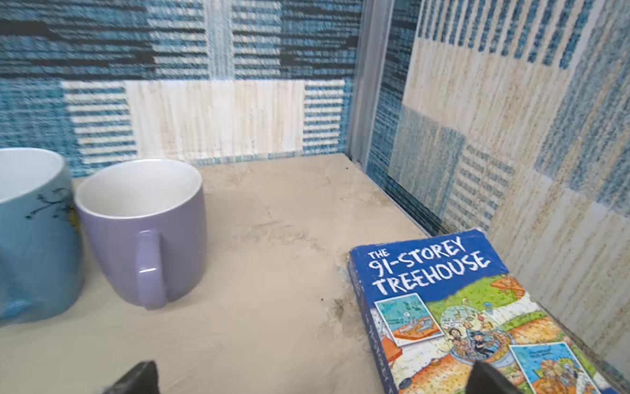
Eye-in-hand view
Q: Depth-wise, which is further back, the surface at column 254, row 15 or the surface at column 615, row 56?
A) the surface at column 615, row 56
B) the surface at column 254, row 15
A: B
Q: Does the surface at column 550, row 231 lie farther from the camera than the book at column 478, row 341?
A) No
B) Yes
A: B
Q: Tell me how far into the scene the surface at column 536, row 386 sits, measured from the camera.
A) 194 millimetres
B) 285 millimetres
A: A
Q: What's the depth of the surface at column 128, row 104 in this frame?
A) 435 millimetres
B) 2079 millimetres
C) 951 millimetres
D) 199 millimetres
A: A
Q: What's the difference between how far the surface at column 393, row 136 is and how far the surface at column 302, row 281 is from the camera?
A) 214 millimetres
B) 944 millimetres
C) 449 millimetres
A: A
